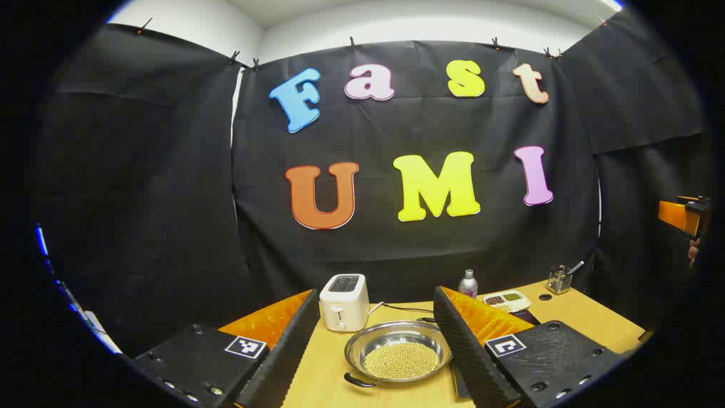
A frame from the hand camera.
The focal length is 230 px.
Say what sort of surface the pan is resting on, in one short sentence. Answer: It's resting on a light wood-coloured tabletop.
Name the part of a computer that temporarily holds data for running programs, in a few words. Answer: Random-access memory (RAM)
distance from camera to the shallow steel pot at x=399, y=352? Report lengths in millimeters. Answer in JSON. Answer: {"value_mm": 463}
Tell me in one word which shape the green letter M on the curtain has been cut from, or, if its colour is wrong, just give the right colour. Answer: Yellow
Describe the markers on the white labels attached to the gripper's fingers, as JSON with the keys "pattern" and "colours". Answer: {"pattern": "square fiducial-style code", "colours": ["black", "white"]}
